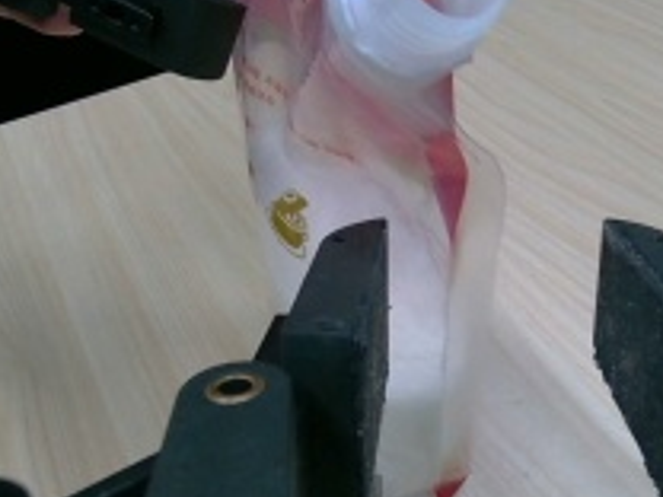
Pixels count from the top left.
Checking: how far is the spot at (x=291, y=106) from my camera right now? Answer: Its depth is about 147 mm.
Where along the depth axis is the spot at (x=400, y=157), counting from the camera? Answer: It's about 126 mm away.
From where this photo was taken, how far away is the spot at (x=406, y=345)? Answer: 149 mm or so.
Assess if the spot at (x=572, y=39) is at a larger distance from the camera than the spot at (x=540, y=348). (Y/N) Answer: Y
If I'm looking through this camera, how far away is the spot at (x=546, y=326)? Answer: Maybe 283 mm.
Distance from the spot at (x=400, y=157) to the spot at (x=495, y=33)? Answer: roughly 389 mm
